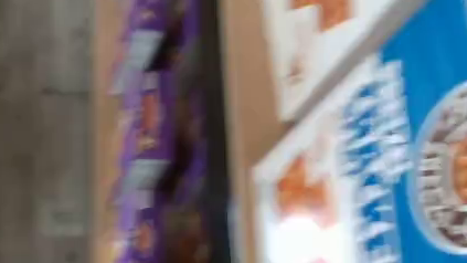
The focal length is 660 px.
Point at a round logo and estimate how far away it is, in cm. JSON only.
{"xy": [458, 180], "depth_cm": 22.2}
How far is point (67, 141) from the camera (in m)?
1.18
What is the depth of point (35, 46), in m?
1.24
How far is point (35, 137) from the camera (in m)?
1.17
